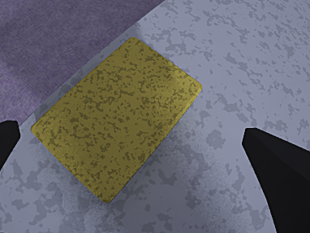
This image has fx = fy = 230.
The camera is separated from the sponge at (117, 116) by 5.8 inches.
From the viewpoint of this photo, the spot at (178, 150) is 6.8 inches away.
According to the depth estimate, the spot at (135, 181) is 6.3 inches from the camera.
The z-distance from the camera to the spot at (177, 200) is 6.3 inches.
